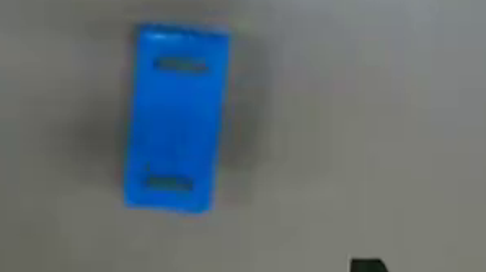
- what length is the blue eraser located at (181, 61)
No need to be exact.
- 11 cm
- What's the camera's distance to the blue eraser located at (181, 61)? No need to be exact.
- 36 cm
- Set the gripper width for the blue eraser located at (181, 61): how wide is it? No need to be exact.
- 5 cm
